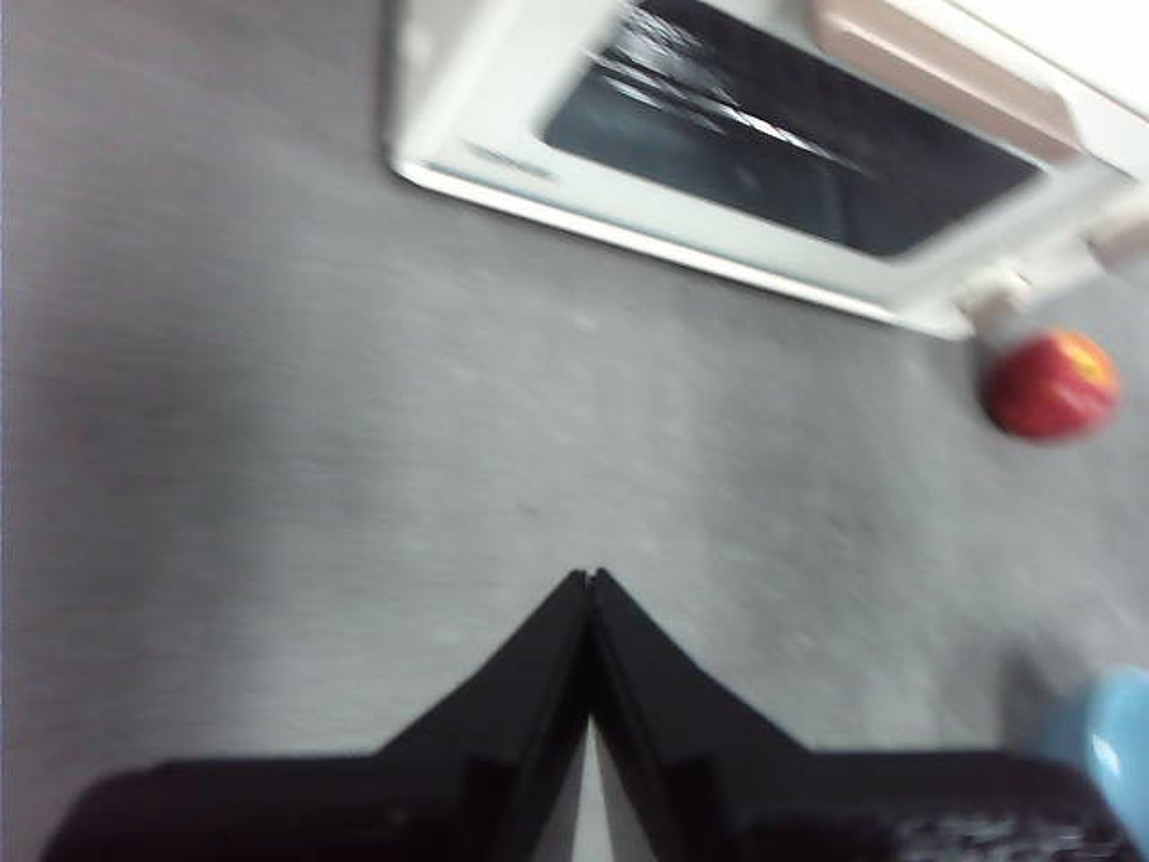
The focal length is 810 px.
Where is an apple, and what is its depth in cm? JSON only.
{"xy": [1051, 387], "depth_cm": 54.3}
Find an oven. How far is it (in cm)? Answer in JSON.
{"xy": [523, 126], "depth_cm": 33.0}
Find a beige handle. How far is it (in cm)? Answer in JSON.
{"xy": [945, 70], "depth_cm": 27.4}
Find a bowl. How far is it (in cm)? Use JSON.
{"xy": [1110, 746], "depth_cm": 47.1}
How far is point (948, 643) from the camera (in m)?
0.47
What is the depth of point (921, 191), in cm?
39.0
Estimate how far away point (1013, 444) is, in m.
0.58
